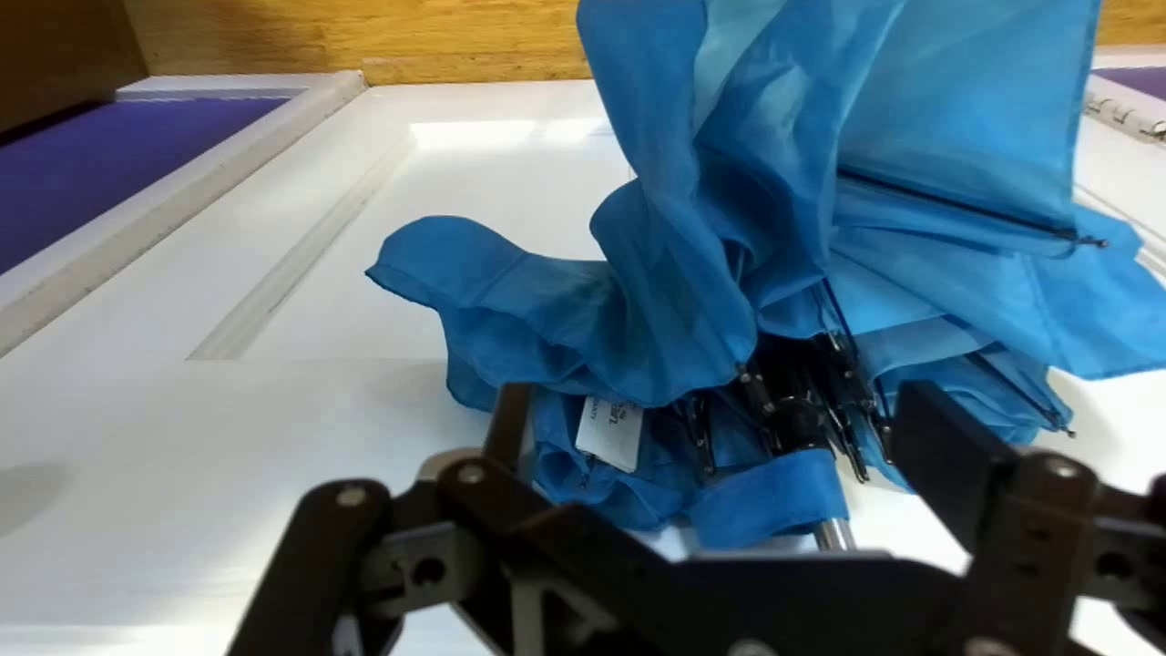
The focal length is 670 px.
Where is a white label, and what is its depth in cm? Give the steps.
Location: (609, 433)
Edges: (578, 429), (640, 440)
Size in pixels = √((640 − 578)² + (440 − 429)²) = 63 px
Physical size ≈ 2.8 cm
Depth = focal length × physical size ÷ size in pixels = 670 × 2.8 ÷ 63 = 29.8 cm
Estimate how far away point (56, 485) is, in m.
0.326
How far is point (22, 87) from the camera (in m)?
0.869
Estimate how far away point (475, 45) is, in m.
1.067
